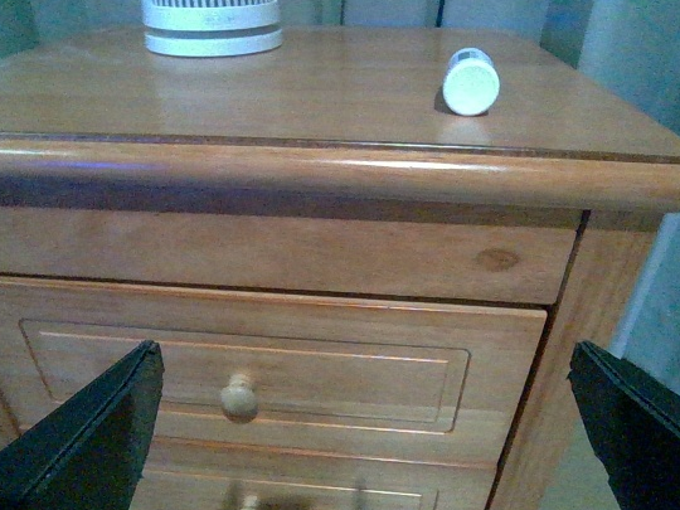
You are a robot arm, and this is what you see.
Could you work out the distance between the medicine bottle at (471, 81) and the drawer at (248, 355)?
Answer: Roughly 20.9 cm.
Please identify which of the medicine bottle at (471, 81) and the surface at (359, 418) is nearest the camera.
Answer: The medicine bottle at (471, 81).
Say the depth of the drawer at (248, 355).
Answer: Roughly 31.8 cm.
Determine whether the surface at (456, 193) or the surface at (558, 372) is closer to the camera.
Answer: The surface at (456, 193).
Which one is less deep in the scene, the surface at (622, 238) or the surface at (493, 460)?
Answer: The surface at (622, 238).
